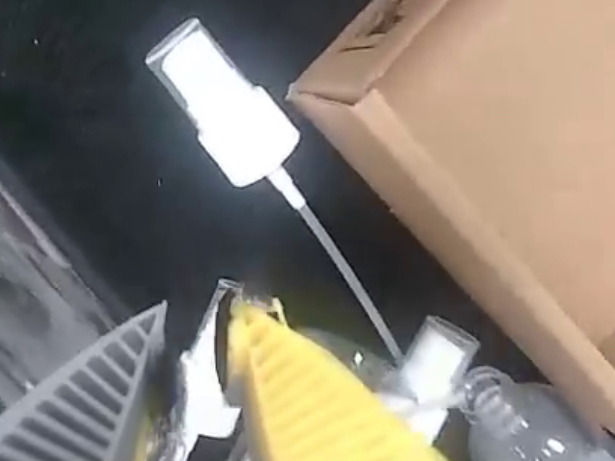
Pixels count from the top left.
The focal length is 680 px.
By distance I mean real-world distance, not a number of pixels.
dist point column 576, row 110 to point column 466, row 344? 8.4 cm or so.
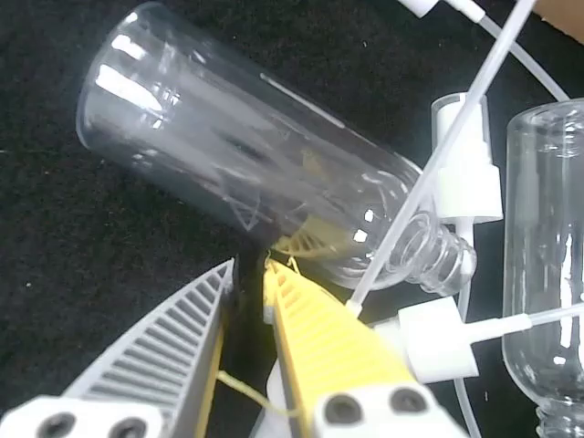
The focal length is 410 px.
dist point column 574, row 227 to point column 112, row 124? 13.7 cm or so.
